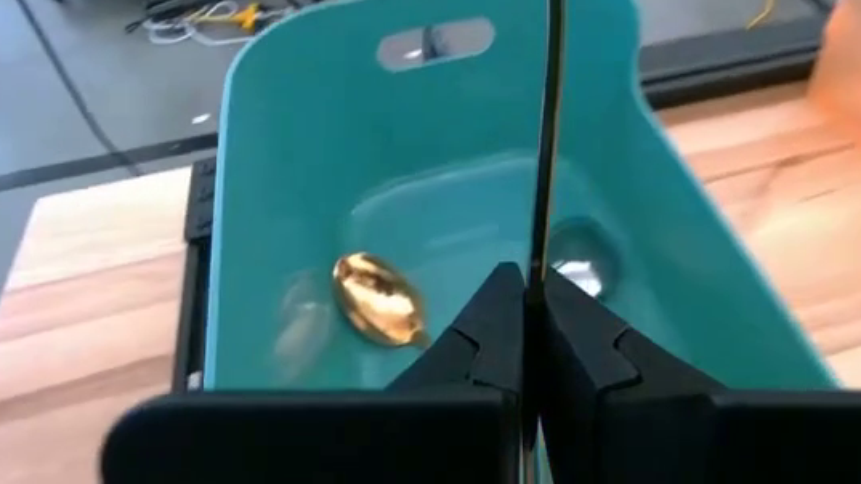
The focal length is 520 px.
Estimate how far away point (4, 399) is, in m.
0.252
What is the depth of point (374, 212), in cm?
30.4
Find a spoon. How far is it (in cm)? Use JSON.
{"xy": [379, 297], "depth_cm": 25.0}
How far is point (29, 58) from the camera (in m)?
1.915
